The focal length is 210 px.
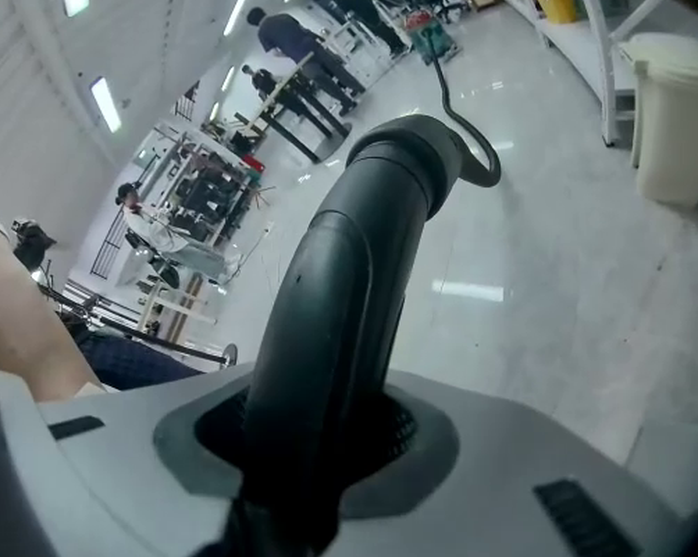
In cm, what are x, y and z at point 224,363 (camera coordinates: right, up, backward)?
(-91.0, -66.3, -136.6)

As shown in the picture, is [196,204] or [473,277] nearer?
[473,277]

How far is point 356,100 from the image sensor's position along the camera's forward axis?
207.3cm

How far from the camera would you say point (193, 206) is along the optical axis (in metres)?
2.52

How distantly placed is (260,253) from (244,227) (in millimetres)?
1333

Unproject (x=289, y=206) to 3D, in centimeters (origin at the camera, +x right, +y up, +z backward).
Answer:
(-54.8, 68.6, -186.1)

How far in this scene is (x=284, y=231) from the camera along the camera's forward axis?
170.1 centimetres

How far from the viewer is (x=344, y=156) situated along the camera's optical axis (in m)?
1.56

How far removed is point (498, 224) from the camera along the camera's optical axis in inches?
24.67

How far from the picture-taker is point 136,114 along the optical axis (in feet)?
6.35

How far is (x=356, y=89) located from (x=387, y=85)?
57.7cm

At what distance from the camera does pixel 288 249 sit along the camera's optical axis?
1493 millimetres

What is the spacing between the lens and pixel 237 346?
1.42m

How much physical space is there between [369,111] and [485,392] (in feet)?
7.38

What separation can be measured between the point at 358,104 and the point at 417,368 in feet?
8.61

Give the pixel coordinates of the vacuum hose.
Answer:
[353,274]

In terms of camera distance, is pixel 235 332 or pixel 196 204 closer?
pixel 235 332
